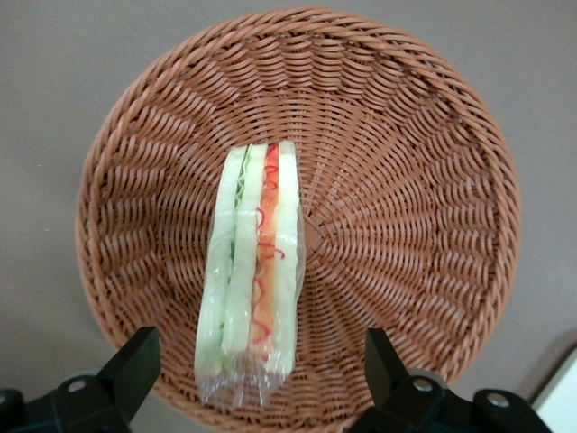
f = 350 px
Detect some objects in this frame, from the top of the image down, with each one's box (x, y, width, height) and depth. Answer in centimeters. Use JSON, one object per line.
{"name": "brown wicker basket", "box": [77, 8, 443, 424], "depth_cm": 26.8}
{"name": "wrapped sandwich", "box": [195, 141, 110, 267], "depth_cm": 16.8}

